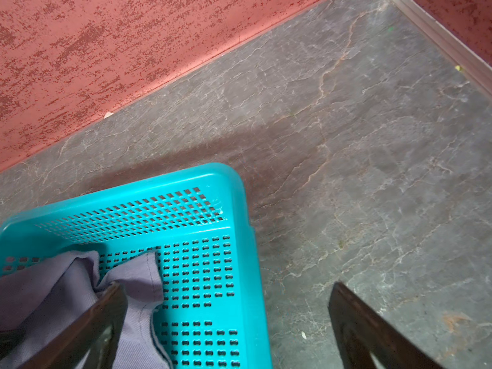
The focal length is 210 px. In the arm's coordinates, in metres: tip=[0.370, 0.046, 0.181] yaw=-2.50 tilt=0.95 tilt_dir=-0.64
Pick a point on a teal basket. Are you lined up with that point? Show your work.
Teal basket: at (178, 214)
Where the gripper would land if lowered straight down: (264, 292)
Error right in the picture: about -0.112 m
Error up in the picture: about 0.081 m
Picture right, in the arm's axes = (cos(yaw), sin(yaw)) = (cos(-2.50), sin(-2.50)) = (-0.801, -0.598)
Picture up, in the arm's axes = (-sin(yaw), cos(yaw)) = (0.598, -0.801)
Move = error right * picture right + error up * picture up = -0.112 * (-0.801, -0.598) + 0.081 * (0.598, -0.801) = (0.138, 0.002) m
Goal = tip + move = (0.370, 0.046) + (0.138, 0.002) = (0.508, 0.048) m
Length of the move = sqrt(0.138^2 + 0.002^2) = 0.138 m
Lined up (within 0.02 m)? 0.138 >= 0.02, so no
